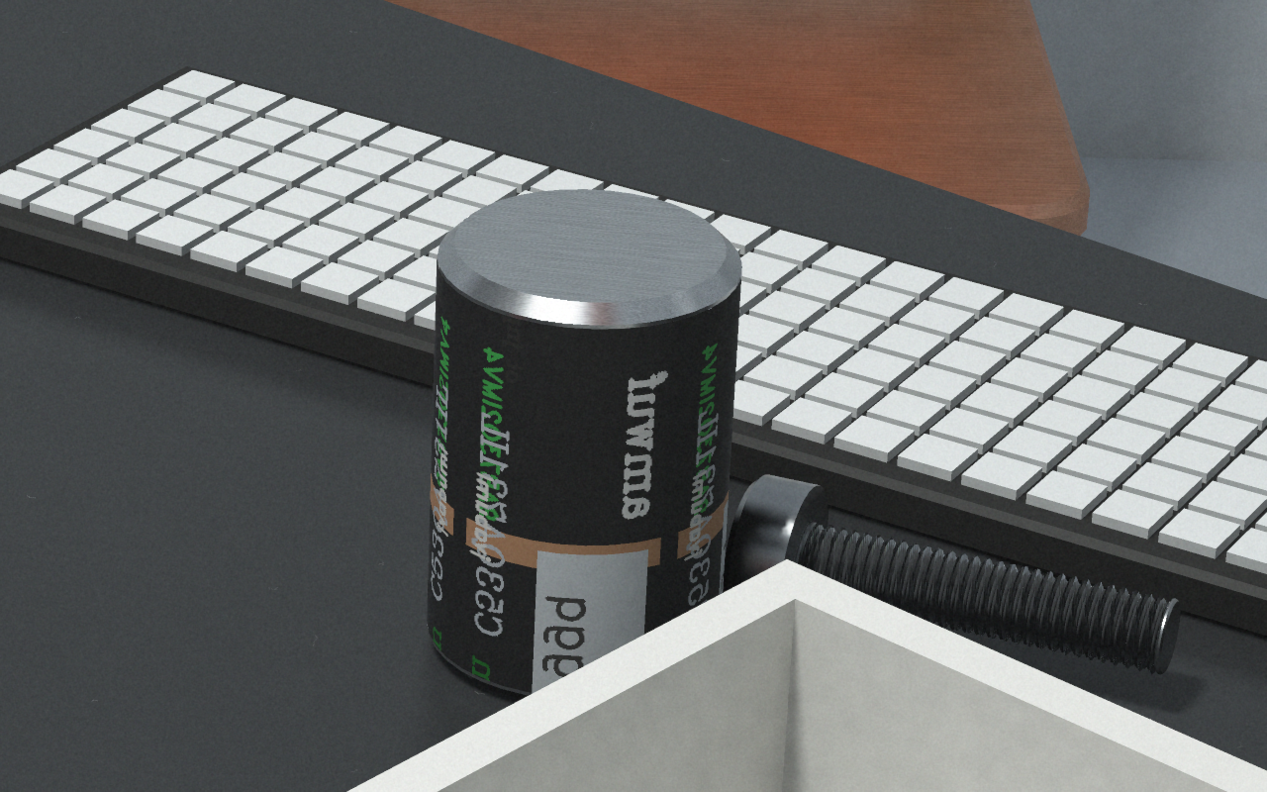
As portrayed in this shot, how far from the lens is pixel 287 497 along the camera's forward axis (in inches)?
48.44

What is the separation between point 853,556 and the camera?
116.0 centimetres

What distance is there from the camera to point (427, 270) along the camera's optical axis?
1322 mm

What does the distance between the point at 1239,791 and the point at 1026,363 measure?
0.328 metres

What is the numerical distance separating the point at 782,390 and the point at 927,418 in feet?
0.138

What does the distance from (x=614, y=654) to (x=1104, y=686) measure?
7.60 inches

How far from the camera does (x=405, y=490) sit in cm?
123.7

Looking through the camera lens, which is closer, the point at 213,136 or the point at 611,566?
the point at 611,566

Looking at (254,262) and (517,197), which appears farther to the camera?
(254,262)

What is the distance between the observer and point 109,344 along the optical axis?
130.9 cm

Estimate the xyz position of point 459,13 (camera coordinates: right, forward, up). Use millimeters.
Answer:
(-104, 2767, 229)

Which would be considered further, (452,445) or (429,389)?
(429,389)

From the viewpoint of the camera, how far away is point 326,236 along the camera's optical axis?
134.0 centimetres

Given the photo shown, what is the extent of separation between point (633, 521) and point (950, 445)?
151mm

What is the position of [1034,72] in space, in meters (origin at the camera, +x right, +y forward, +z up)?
(0.236, 2.723, 0.190)

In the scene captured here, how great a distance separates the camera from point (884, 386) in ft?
4.170

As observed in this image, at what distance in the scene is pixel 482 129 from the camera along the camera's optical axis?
4.788ft
